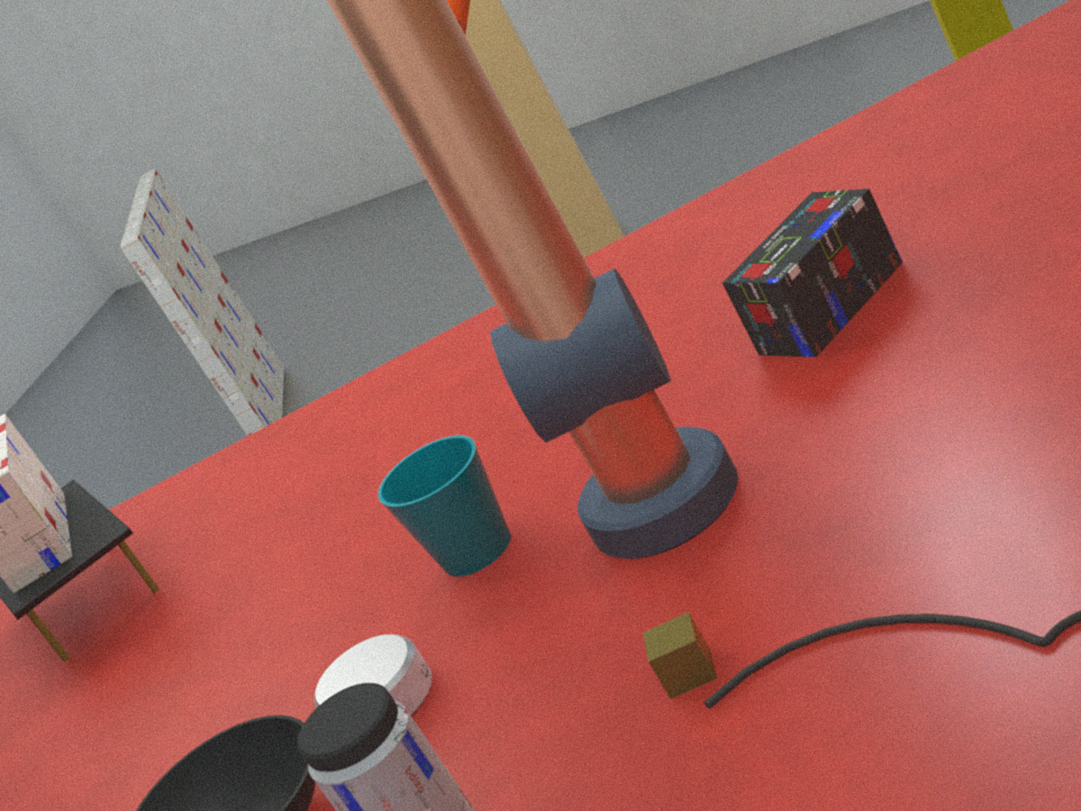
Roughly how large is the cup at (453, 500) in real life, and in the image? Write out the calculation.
Actual size ≈ 11.2 cm
Endpoints: (410, 454), (502, 553)
Size in pixels = √((502 - 410)² + (553 - 454)²) = 135 px
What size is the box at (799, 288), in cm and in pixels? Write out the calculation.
Actual size ≈ 15.1 cm
Endpoints: (750, 338), (879, 209)
Size in pixels = √((879 - 750)² + (338 - 209)²) = 182 px
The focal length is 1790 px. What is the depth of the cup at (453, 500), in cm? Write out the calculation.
Depth = focal length · actual size / size in pixels = 1790 · 11.2 / 135 = 148.5 cm
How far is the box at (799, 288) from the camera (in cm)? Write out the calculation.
Depth = focal length · actual size / size in pixels = 1790 · 15.1 / 182 = 148.5 cm
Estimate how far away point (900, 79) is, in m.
3.97
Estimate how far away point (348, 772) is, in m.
1.08
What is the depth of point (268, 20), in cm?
487.6
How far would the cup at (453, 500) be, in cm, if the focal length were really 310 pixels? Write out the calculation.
Depth = focal length · actual size / size in pixels = 310 · 11.2 / 135 = 25.7 cm
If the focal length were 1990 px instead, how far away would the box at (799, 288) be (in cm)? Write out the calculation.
Depth = focal length · actual size / size in pixels = 1990 · 15.1 / 182 = 165.1 cm
